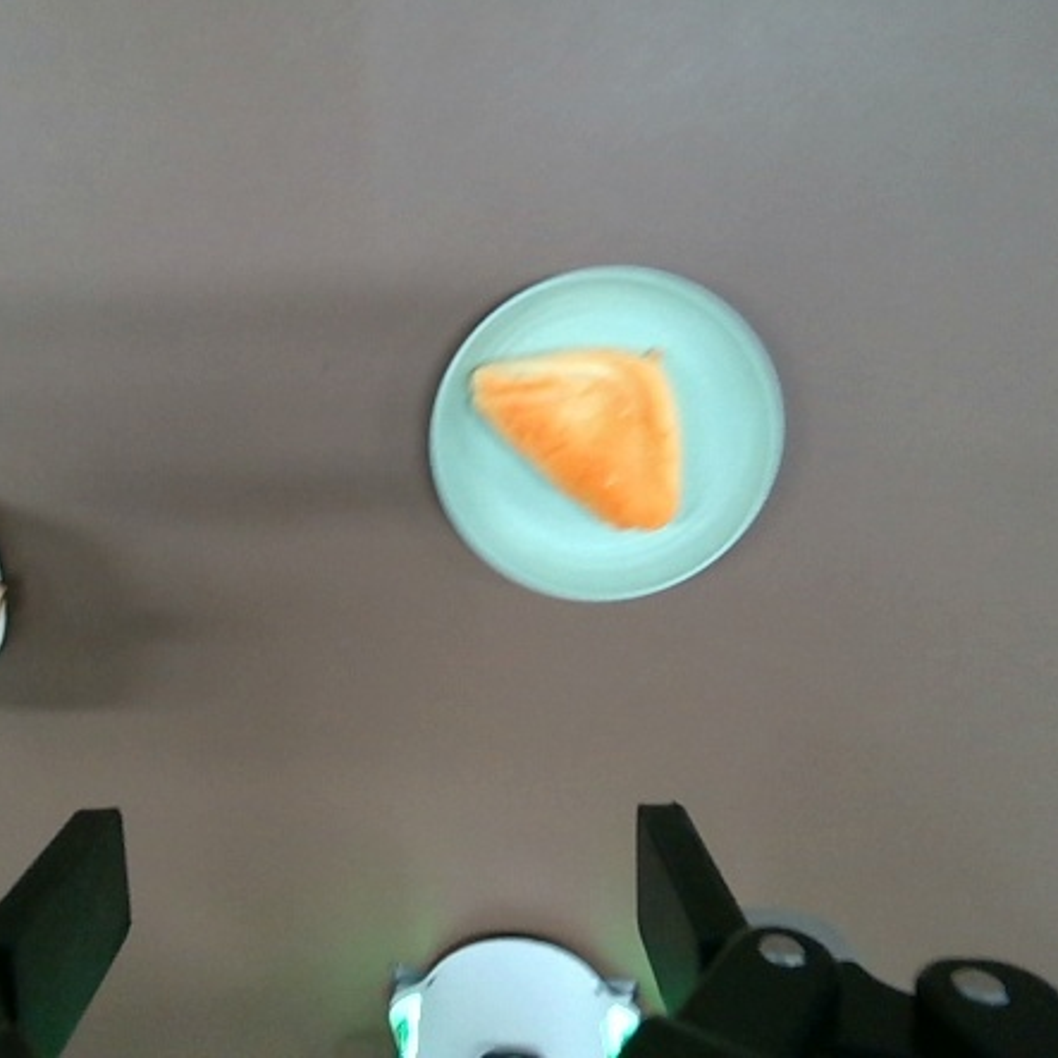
| the green plate at (509, 514) measured width | 20.4 centimeters |
| the green plate at (509, 514) range from camera | 56.0 centimeters |
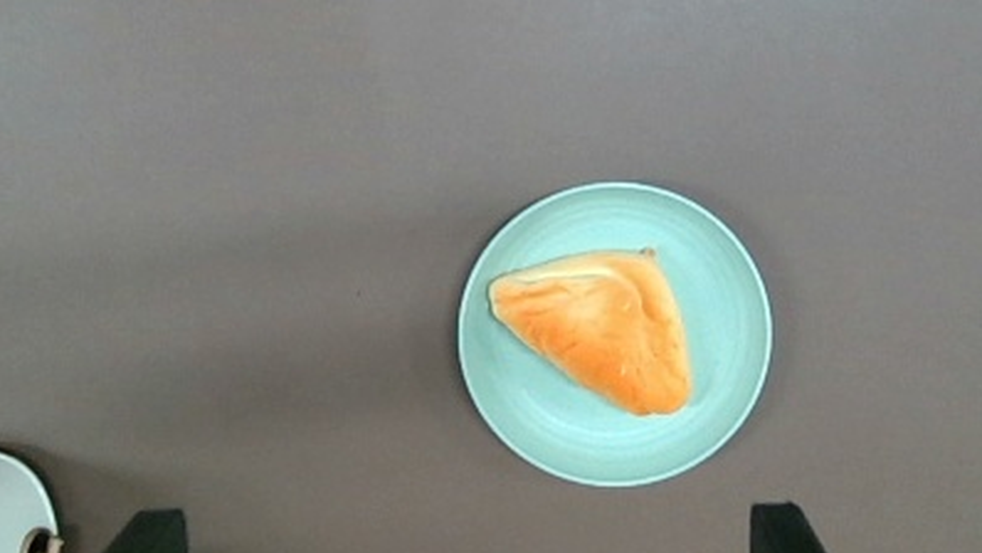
| the green plate at (563, 428) range from camera | 62.2 centimeters |
